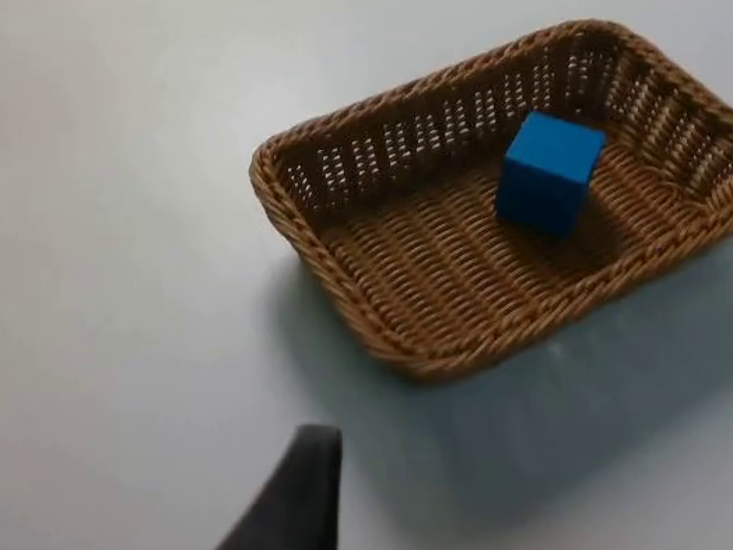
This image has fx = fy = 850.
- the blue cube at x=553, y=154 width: 5.1cm
